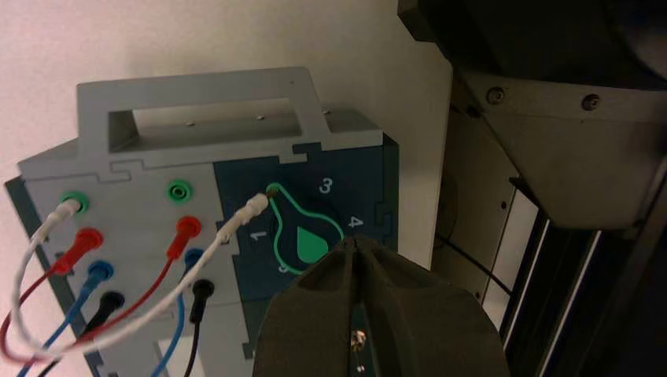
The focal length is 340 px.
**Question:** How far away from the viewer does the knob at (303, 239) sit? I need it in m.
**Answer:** About 0.200 metres.

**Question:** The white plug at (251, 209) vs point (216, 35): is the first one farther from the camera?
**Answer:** No.

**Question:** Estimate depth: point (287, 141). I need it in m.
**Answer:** 0.196 metres.

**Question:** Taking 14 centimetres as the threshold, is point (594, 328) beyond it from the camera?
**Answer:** Yes.

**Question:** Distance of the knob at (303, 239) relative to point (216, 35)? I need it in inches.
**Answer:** Approximately 6.4 inches.

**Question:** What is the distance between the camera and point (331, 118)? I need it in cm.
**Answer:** 24.0 centimetres, roughly.

